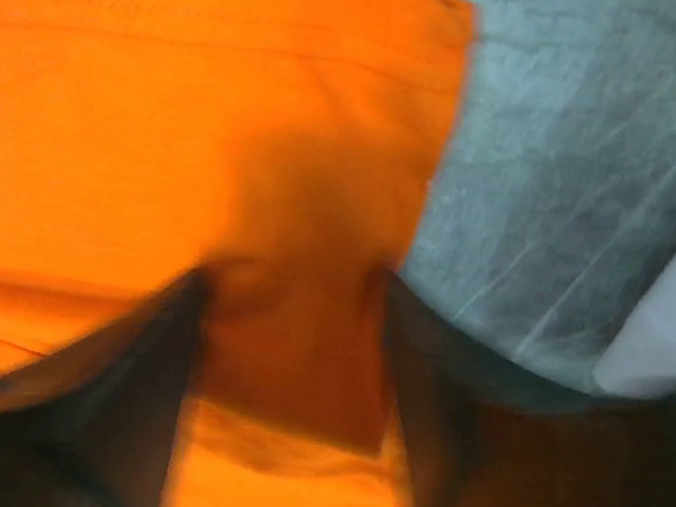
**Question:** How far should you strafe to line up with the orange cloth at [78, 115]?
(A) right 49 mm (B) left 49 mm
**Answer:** B

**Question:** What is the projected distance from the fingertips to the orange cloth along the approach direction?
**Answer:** 22 mm

